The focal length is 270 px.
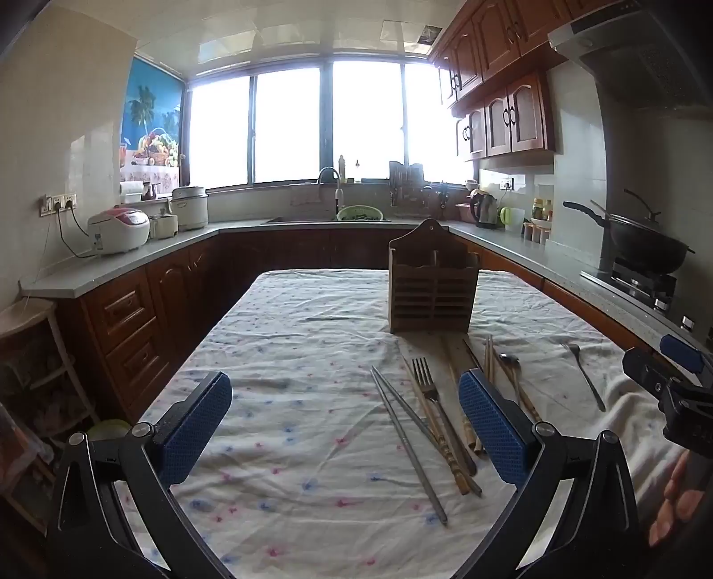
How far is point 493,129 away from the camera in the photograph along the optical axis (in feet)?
4.164

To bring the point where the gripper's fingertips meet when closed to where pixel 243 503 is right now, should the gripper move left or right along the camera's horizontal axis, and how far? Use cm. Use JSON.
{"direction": "left", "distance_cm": 8.2}

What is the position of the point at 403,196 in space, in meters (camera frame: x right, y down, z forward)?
(0.435, -0.684, 1.857)

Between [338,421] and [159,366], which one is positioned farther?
[159,366]

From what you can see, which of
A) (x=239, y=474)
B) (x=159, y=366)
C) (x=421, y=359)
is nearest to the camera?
(x=239, y=474)

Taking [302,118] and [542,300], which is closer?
[542,300]

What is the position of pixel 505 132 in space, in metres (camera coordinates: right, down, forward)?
(0.902, -0.884, 1.141)

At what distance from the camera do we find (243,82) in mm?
1853

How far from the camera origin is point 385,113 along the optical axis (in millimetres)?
1978

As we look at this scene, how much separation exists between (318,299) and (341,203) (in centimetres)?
147.9

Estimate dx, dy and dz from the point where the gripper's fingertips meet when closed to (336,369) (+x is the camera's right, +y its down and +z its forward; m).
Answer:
(-0.009, 0.069, 0.226)

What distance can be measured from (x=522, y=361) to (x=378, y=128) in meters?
2.244

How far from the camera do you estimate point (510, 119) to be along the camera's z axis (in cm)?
105.9

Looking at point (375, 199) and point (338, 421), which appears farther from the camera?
point (375, 199)

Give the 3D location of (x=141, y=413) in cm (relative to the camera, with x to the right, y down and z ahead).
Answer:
(-81.5, 49.0, 80.6)

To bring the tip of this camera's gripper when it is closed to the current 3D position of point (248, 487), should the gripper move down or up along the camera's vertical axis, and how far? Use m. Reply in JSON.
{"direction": "down", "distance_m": 0.133}

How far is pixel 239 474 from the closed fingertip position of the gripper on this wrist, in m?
0.170

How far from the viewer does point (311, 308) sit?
550mm

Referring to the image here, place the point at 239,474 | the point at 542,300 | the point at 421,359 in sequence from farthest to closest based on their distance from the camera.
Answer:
the point at 542,300
the point at 421,359
the point at 239,474

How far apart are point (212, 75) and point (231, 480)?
2932mm

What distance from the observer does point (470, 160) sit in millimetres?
1659

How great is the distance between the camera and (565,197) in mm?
833

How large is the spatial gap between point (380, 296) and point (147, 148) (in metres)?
2.140

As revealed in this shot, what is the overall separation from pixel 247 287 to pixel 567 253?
69.94 inches

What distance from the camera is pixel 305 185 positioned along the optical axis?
2008 mm

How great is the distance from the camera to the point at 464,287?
41.8 centimetres

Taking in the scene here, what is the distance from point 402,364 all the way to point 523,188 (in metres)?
1.736
